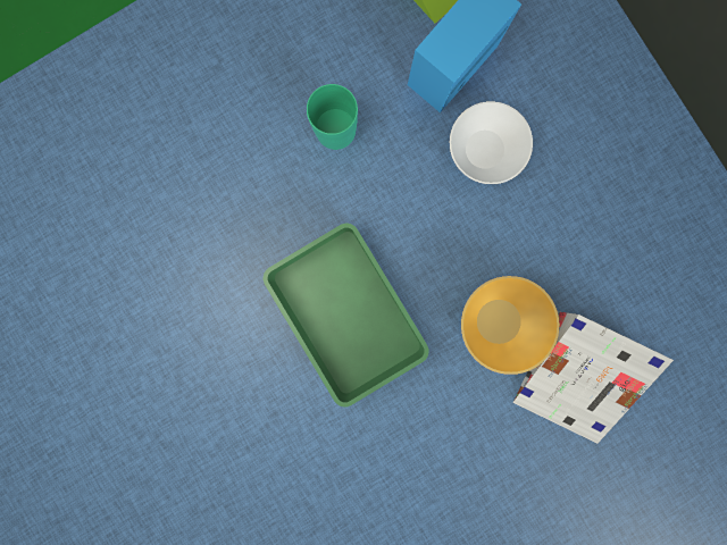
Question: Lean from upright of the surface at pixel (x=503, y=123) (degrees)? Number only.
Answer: 47

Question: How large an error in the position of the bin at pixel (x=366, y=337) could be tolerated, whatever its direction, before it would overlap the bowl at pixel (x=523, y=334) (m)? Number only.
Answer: 0.037

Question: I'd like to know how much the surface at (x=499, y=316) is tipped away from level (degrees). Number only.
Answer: 0

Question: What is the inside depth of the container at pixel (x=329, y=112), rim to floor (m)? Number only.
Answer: 0.050

